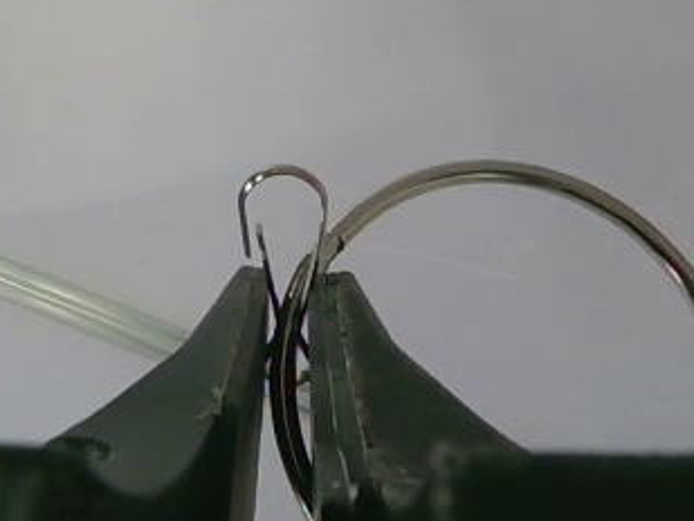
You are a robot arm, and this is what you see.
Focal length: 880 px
The depth of the point at 165,10 is 74.3 cm.
When the point at 690,351 and the point at 236,380 are compared by distance to the camera, the closer is the point at 236,380.
Out of the point at 115,342 and the point at 647,19, the one further from the camera is the point at 115,342.
Measured from the camera, the point at 369,239 is 83.2 cm away.
The point at 605,364 is at a depth of 84.6 cm.
The distance from the point at 647,19 to the point at 369,239 is 31.8 cm.
The distance of the point at 236,380 from the point at 115,342 is about 88.7 cm.
